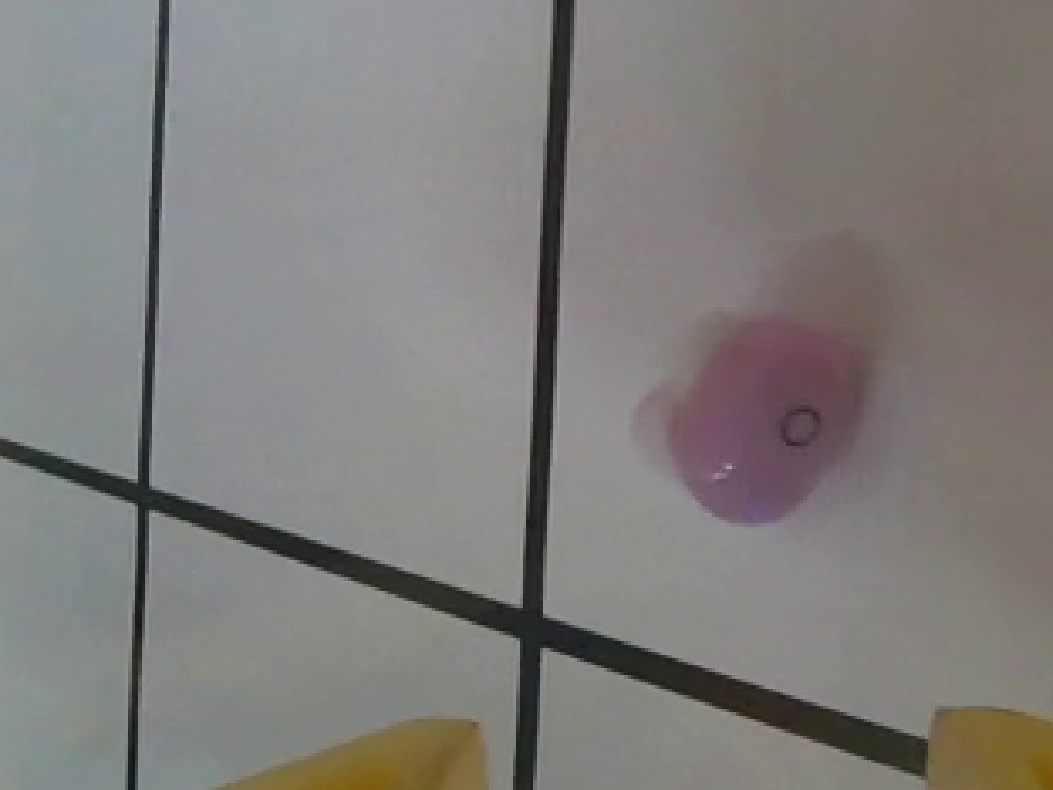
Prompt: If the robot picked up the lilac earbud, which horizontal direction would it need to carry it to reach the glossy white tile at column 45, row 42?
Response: left

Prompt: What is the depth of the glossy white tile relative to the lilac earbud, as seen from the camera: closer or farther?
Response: farther

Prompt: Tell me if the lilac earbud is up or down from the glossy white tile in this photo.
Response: down

